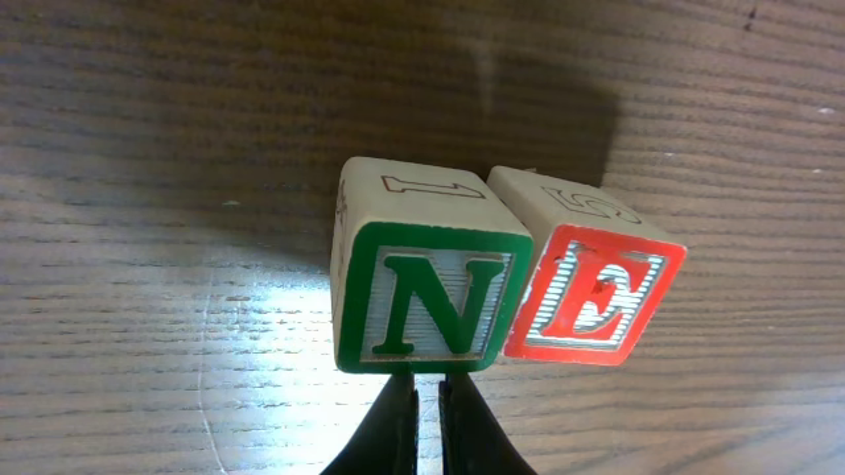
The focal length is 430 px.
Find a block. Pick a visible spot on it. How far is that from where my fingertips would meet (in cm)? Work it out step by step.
Where the fingertips would meet: pixel (421, 389), depth ~ 9.5 cm
Block: pixel (432, 244), depth ~ 6.4 cm
Forward = object depth - fingertip depth = 6.4 - 9.5 = -3.1 cm
Right of the fingertips ~ 0.2 cm
Down from the fingertips ~ -3.3 cm
Distance = sqrt(forward**2 + right**2 + down**2) = sqrt((-3.1)**2 + 0.2**2 + (-3.3)**2) = 4.5 cm
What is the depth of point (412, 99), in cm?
8.4
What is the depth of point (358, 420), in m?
0.122
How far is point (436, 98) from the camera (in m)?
0.085
